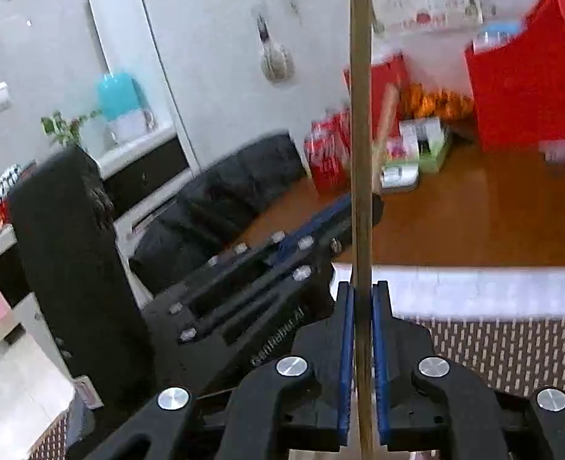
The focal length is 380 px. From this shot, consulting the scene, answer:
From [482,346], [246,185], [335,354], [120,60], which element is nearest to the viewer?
[335,354]

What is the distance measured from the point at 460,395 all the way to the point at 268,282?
87 mm

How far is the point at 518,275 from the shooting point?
360 millimetres

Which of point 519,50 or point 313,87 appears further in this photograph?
point 313,87

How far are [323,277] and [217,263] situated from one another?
0.087 meters

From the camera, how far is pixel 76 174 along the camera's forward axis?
3.87 inches

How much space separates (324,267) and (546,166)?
592 millimetres

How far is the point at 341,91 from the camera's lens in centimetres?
98.4

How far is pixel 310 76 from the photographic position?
1.011 m

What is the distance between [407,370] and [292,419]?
0.029 m

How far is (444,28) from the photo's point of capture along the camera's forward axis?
0.740 m

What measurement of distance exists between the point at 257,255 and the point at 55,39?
161.3 cm

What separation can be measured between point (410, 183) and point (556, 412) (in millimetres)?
623

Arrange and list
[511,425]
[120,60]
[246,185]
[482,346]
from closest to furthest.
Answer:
[511,425]
[482,346]
[246,185]
[120,60]

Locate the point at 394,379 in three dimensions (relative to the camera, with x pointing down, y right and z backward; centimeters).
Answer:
(3.4, 2.3, -7.8)

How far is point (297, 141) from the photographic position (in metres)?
1.162

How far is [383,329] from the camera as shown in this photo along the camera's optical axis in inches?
3.77

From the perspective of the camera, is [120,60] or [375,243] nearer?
[375,243]

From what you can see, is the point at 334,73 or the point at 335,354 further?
the point at 334,73

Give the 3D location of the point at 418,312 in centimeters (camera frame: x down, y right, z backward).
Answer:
(9.1, 14.4, -38.7)

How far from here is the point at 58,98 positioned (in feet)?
4.224

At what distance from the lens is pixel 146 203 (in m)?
1.325

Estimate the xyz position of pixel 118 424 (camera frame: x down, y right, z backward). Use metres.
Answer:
(0.062, -0.055, -0.103)
